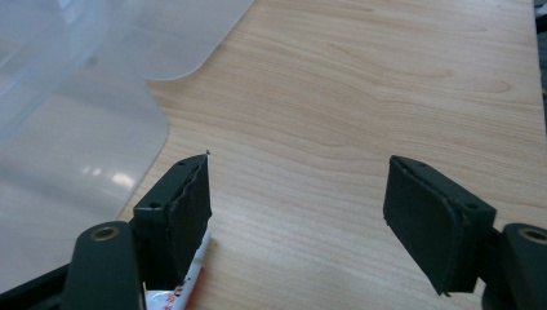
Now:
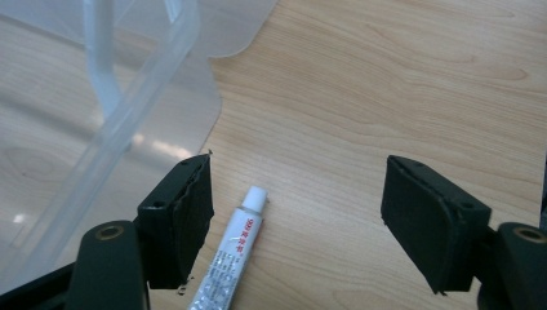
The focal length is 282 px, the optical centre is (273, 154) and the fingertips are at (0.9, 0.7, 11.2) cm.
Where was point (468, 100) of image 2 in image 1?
[449, 115]
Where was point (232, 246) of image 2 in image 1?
[159, 305]
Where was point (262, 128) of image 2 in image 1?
[213, 156]
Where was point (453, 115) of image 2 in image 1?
[434, 132]
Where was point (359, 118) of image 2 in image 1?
[326, 140]
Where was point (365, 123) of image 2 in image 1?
[333, 145]
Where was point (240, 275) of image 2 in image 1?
out of view
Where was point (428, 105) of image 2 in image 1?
[404, 122]
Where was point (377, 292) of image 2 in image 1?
out of view
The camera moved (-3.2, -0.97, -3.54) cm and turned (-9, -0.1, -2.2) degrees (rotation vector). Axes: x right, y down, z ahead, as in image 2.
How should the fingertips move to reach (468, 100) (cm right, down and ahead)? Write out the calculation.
In image 1: (449, 115)
Lens distortion: small
Without the rotation = (449, 115) rotated by (9, 0.1, 2.2) degrees = (458, 76)
Shift in y = 76 - 100 = -24 px
Pixels from centre = 76 - 154 = -78 px
Depth = (focal length * move down - pixels from centre * move ahead) / shift = (282 * (-0.97) - (-78) * (-3.54)) / (-24) = (-273.54 - 276.12) / (-24) = -549.66 / (-24) = 22.9 cm
Right of the camera ≈ 16.1 cm
Down from the camera ≈ -4.5 cm
From the fingertips = (right, down, depth) - fingertips = (16.1, -4.5, 22.9) - (0.9, 0.7, 11.2) = (15.2, -5.2, 11.7) cm
Would the fingertips close on that exact spot? no
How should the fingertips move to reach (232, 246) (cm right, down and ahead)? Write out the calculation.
In image 1: (159, 305)
Lens distortion: small
Without the rotation = (159, 305) rotated by (9, 0.1, 2.2) degrees = (163, 248)
Shift in x = 163 - 232 = -69 px
Pixels from centre = 163 - 273 = -110 px
Depth = (focal length * move right - pixels from centre * move ahead) / shift = (282 * (-3.2) - (-110) * (-3.54)) / (-69) = (-902.4 - 389.4) / (-69) = -1291.8 / (-69) = 18.7 cm
Right of the camera = (x - centre x) * depth / focal length = (232 - 273) * 18.7 / 282 = -2.7 cm
Down from the camera = (y - centre y) * depth / focal length = (246 - 154) * 18.7 / 282 = 6.1 cm
From the fingertips = (right, down, depth) - fingertips = (-2.7, 6.1, 18.7) - (0.9, 0.7, 11.2) = (-3.6, 5.4, 7.5) cm
Would the fingertips close on that exact spot? no
